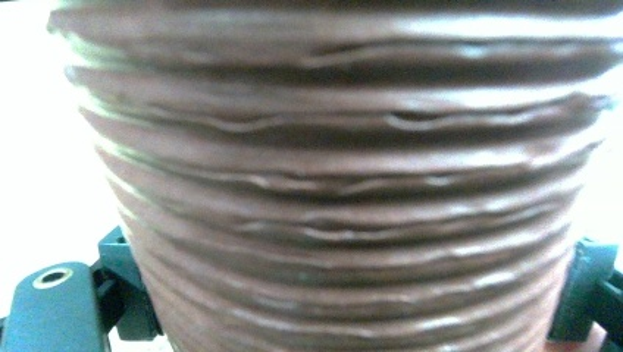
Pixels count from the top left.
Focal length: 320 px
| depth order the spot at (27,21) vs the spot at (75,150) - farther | The spot at (27,21) |
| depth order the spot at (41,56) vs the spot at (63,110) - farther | The spot at (41,56) |
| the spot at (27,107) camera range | 235 millimetres |
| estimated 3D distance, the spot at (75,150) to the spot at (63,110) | 48 millimetres |
